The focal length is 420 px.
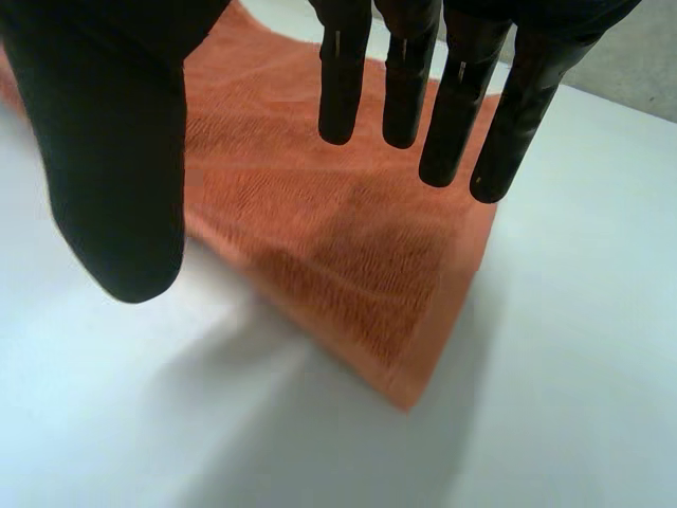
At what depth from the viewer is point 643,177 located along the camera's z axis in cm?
45.6

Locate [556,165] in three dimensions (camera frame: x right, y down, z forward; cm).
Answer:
(24.6, -9.4, 45.9)

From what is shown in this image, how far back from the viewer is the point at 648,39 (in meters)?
0.537

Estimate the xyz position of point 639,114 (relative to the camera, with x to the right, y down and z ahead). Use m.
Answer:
(0.419, -0.187, 0.567)

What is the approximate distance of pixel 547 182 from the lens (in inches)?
17.09

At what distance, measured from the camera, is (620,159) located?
1.572ft

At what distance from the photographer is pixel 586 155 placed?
48.1 centimetres

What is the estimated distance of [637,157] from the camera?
0.486 m

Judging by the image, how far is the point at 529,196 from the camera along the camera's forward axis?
0.413m

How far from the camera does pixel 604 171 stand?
1.505 feet

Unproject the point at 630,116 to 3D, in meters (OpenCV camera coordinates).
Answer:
(0.401, -0.181, 0.559)

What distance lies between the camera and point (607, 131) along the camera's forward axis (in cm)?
52.4
